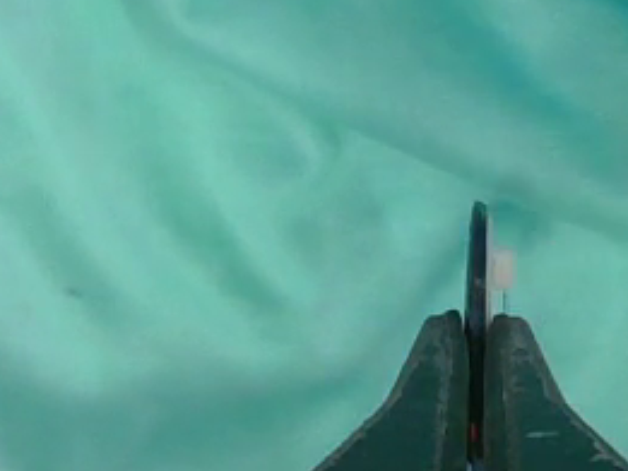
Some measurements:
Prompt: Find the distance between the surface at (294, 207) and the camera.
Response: 21.5 cm

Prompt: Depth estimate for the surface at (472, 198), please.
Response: 20.5 cm

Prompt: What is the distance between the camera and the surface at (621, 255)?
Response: 19.2 cm

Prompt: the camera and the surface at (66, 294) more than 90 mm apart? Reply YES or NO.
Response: YES

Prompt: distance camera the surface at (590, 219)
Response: 16.1 cm

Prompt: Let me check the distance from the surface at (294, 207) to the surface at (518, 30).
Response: 6.3 cm

